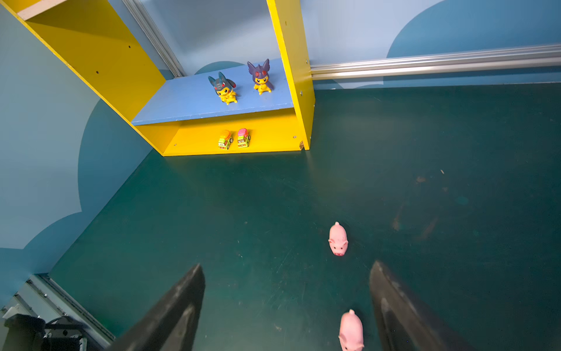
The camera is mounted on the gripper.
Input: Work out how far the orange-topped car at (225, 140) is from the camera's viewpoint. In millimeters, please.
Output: 583 millimeters
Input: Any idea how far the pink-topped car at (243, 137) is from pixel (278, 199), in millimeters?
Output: 209 millimeters
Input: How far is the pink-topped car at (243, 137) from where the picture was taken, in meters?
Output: 0.566 meters
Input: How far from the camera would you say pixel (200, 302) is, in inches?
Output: 3.7 inches
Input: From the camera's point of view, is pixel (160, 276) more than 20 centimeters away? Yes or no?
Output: yes
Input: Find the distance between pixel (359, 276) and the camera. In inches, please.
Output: 13.0 inches
